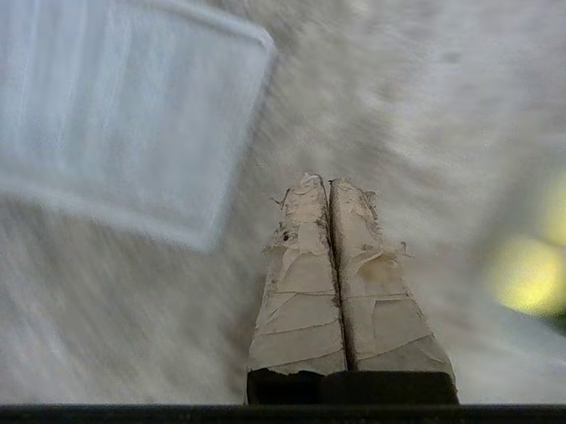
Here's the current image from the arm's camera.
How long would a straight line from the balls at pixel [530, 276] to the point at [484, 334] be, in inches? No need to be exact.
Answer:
4 inches.
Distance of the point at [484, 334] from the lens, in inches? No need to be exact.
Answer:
15 inches.
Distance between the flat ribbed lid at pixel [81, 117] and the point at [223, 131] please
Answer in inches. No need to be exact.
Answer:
5 inches.
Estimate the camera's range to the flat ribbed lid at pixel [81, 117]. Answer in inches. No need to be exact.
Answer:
13 inches.
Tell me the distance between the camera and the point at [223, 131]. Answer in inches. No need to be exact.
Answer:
13 inches.
